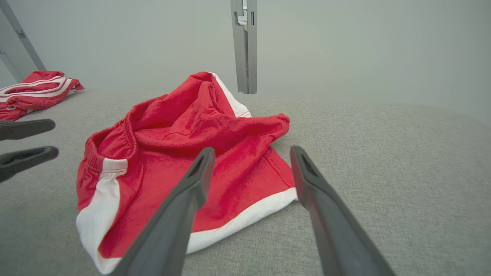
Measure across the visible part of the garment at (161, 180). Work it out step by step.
Physical size ≈ 24.2 cm
Endpoints: (76, 224), (287, 116)
Size in pixels = √((287 − 76)² + (224 − 116)²) = 237 px
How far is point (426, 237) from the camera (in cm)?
16.0
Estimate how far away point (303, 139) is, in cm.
26.8
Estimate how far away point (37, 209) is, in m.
0.199
